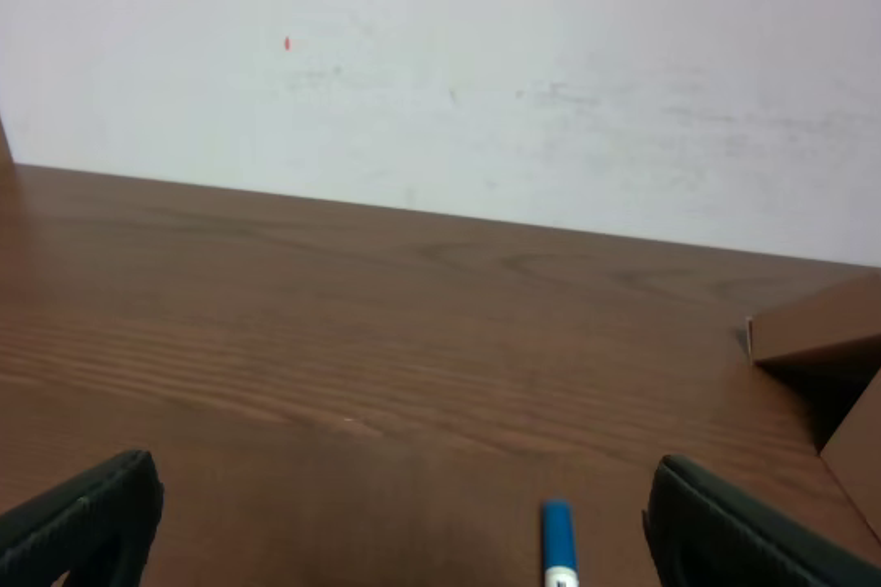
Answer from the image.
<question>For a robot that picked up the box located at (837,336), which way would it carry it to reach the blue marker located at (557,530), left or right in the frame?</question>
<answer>Left</answer>
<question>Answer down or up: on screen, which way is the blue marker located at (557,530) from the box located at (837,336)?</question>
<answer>Down</answer>
